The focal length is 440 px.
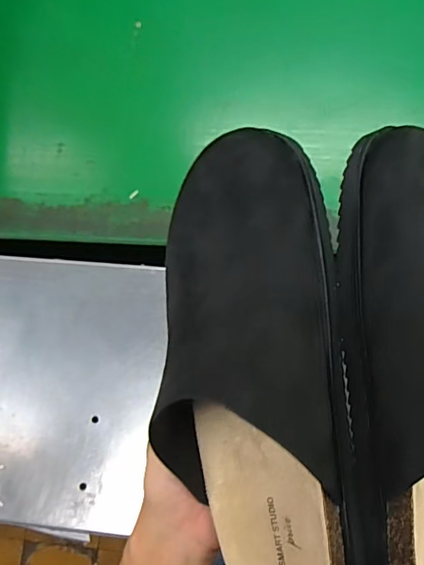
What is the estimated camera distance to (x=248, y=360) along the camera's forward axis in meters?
0.184

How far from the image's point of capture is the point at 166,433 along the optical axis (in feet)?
0.738

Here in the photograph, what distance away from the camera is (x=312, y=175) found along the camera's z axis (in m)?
0.258

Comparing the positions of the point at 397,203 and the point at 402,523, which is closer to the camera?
the point at 402,523

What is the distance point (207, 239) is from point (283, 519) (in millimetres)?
158

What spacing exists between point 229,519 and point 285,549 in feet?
0.125

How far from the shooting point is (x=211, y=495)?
0.241m

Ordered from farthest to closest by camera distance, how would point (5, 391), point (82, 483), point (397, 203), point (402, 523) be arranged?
point (5, 391) → point (82, 483) → point (397, 203) → point (402, 523)

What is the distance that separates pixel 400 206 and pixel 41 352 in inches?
13.97

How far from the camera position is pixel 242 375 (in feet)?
0.590

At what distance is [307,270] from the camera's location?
228 millimetres

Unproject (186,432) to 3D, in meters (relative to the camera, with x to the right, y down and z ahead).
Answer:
(-0.014, 0.089, 0.249)

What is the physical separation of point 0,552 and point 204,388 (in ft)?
4.310

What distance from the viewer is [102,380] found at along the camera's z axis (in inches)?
16.63

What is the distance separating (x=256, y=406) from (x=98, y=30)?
61.9 cm

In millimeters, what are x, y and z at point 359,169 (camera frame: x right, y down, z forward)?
(83, -57, 255)

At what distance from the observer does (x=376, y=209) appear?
0.774ft

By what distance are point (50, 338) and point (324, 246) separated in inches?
12.10

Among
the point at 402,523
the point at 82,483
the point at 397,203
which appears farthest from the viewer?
the point at 82,483

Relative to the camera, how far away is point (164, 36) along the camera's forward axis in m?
0.678

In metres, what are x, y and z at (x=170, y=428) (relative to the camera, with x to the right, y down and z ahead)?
(-0.022, 0.080, 0.229)

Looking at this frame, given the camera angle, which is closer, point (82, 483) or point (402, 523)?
point (402, 523)
